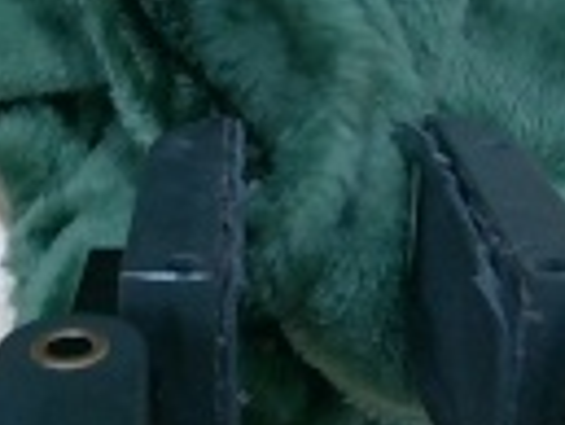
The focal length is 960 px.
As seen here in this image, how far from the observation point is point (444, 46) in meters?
0.118

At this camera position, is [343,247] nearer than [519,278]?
No

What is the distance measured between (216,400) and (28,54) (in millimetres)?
97

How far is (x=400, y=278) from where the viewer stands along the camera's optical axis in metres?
0.104

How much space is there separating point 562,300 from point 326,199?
0.030 meters

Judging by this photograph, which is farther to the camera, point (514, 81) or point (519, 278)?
point (514, 81)

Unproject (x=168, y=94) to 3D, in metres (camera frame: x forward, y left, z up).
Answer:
(0.134, 0.016, 0.017)

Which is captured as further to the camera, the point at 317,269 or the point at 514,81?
the point at 514,81

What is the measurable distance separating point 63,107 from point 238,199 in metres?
0.079

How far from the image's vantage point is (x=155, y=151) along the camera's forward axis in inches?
3.84

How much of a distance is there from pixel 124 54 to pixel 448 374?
7.0 centimetres

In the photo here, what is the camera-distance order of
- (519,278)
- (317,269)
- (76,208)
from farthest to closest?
1. (76,208)
2. (317,269)
3. (519,278)

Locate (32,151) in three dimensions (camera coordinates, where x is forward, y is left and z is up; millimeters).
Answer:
(162, 43, 11)

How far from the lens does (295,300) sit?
0.100 meters

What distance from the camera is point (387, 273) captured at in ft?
0.339

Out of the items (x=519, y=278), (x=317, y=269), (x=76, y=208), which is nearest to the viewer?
(x=519, y=278)

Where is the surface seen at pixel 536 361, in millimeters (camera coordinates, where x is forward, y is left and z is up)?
(76, -20, -11)

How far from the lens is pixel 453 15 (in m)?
0.117

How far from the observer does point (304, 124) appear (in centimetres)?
10.4

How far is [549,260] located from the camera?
0.077m

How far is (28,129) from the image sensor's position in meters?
0.162

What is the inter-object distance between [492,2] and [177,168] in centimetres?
7.8
